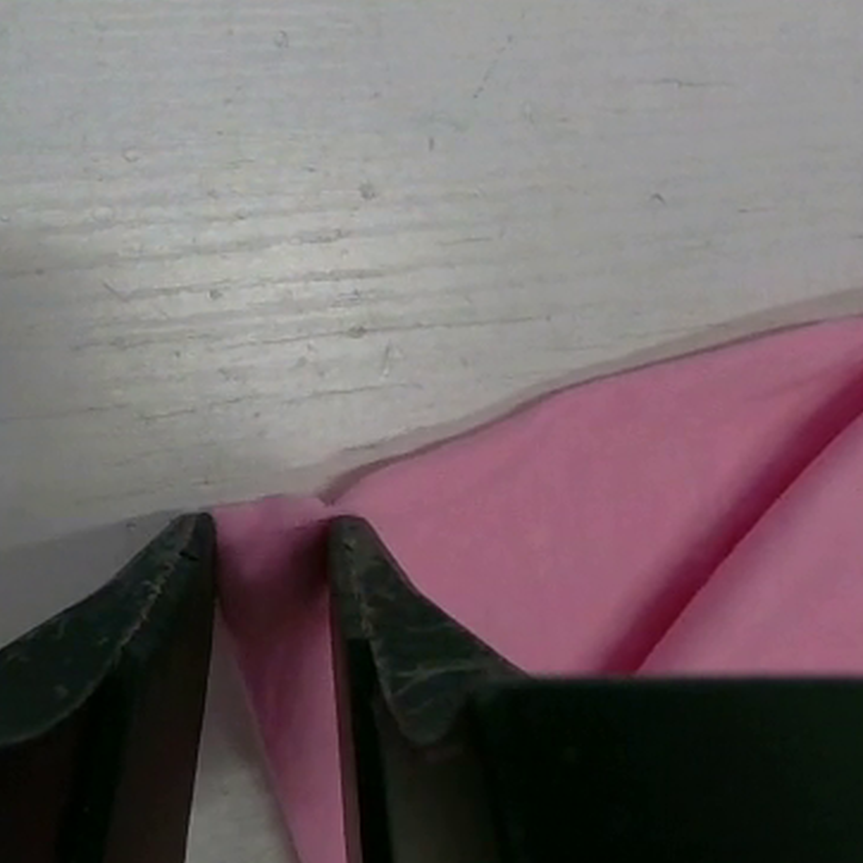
The lateral correction needed for the pink cloth at pixel (x=849, y=494) is to the right.
